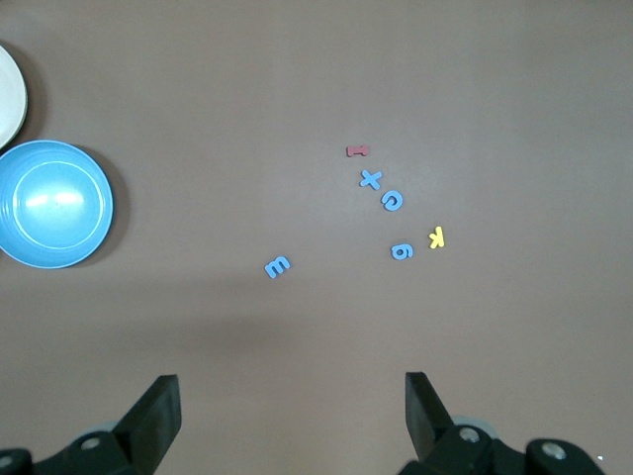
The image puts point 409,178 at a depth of 0.617 m.
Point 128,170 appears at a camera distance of 0.608 m.
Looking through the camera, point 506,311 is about 0.630 m away.
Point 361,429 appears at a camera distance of 0.635 m.
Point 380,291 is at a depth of 0.624 m.
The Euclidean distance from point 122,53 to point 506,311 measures 0.746 m.
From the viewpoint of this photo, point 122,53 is 0.598 m away.
